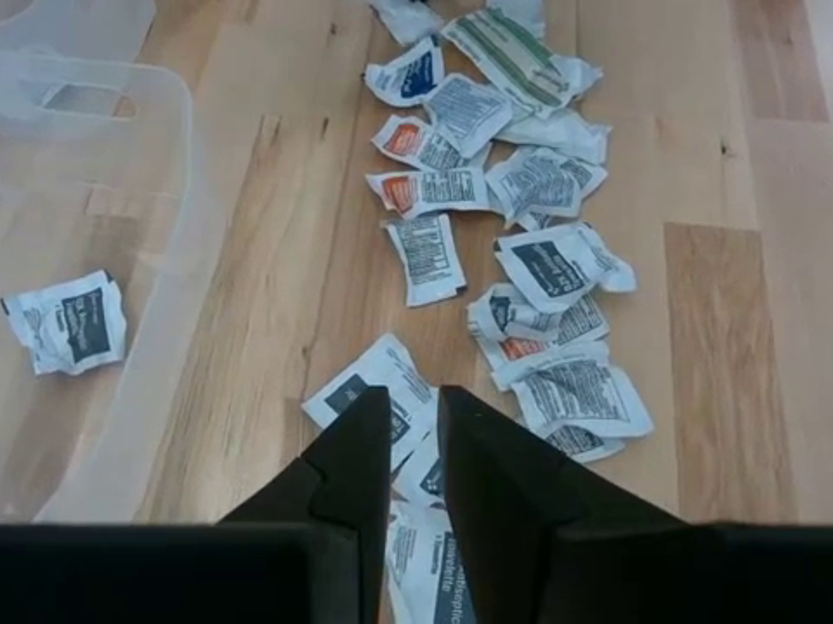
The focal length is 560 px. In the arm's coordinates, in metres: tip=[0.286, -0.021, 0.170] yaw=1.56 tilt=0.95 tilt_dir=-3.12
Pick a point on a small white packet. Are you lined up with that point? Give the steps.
Small white packet: at (66, 318)
Going straight down, the gripper lands at: (404, 561)
Error right in the image ≈ -0.158 m
Error up in the image ≈ 0.105 m
Image right, in the arm's axes = (cos(yaw), sin(yaw)) = (cos(1.56), sin(1.56)) = (0.011, 1.000)
Image up, in the arm's axes = (-sin(yaw), cos(yaw)) = (-1.000, 0.011)
Move = error right × image right + error up × image up = -0.158 × (0.011, 1.000) + 0.105 × (-1.000, 0.011) = (-0.107, -0.157) m
New position = tip + move = (0.286, -0.021) + (-0.107, -0.157) = (0.179, -0.178) m
Length of the move = √((-0.107)² + (-0.157)²) = 0.190 m
Lined up (within 0.02 m)? 0.190 ≥ 0.02, so no
